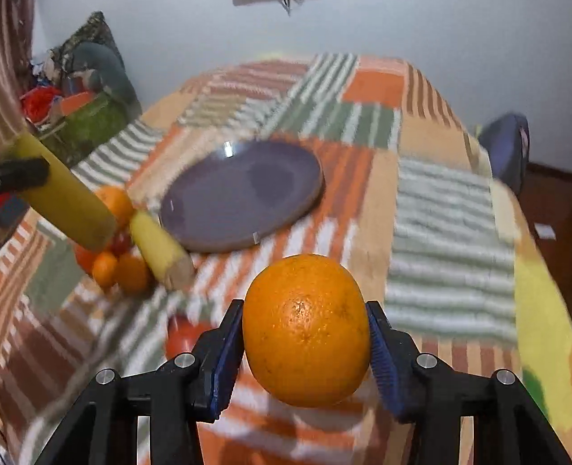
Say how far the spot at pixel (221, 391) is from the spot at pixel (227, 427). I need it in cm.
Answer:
10.0 cm
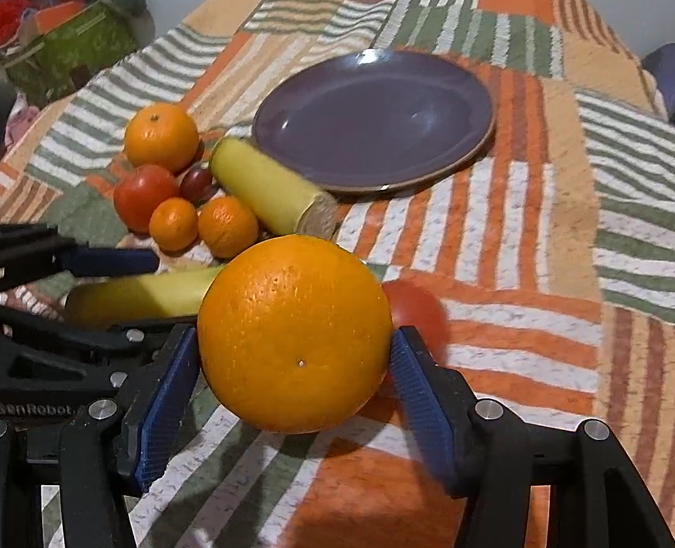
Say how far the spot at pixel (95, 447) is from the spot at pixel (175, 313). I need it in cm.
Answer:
11.6 cm
